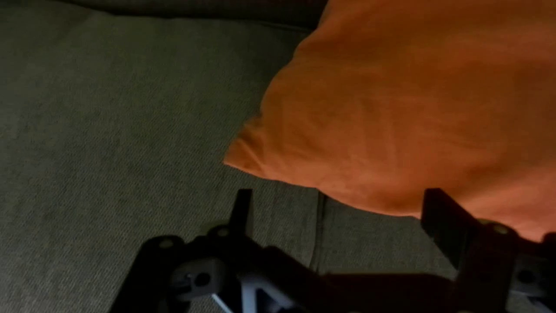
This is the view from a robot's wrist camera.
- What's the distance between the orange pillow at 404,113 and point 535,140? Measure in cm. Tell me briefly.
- The orange pillow at 404,113 and point 535,140 are 8 cm apart.
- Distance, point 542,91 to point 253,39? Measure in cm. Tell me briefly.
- The distance from point 542,91 to point 253,39 is 30 cm.
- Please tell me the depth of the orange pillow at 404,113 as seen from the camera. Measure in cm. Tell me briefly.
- From the lens, the orange pillow at 404,113 is about 23 cm away.
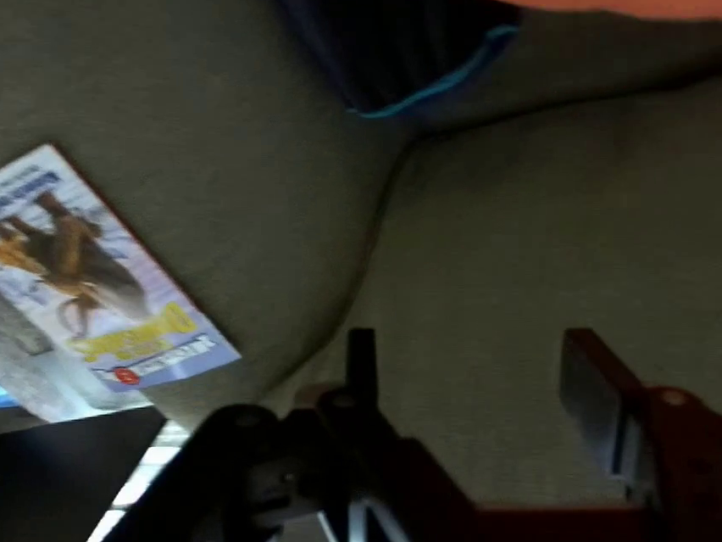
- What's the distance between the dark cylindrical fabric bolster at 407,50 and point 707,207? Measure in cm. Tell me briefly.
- The dark cylindrical fabric bolster at 407,50 and point 707,207 are 23 cm apart.
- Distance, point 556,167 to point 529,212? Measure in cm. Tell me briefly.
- The distance from point 556,167 to point 529,212 is 5 cm.
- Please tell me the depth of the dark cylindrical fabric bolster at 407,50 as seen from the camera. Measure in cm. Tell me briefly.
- From the lens, the dark cylindrical fabric bolster at 407,50 is about 44 cm away.
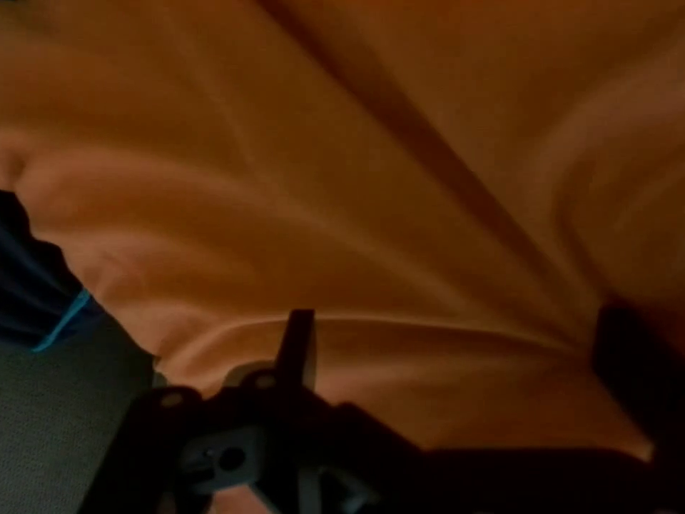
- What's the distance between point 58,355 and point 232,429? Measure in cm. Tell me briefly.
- Point 58,355 and point 232,429 are 40 cm apart.
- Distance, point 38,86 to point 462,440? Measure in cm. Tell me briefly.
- The distance from point 38,86 to point 462,440 is 18 cm.
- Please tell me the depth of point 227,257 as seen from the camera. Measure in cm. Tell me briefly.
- From the lens, point 227,257 is about 18 cm away.
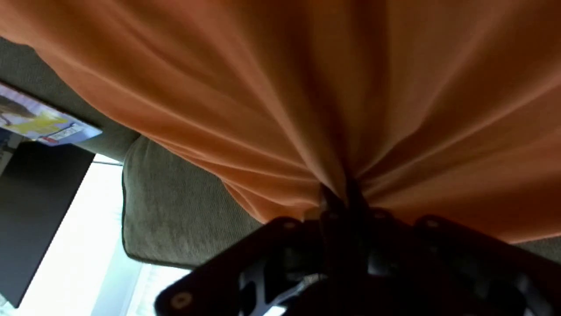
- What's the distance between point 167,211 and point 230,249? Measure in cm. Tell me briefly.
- Point 167,211 and point 230,249 are 38 cm apart.
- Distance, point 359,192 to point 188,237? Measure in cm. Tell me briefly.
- The distance from point 359,192 to point 188,237 is 34 cm.
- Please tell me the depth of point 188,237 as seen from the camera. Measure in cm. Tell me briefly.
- From the lens, point 188,237 is about 43 cm away.
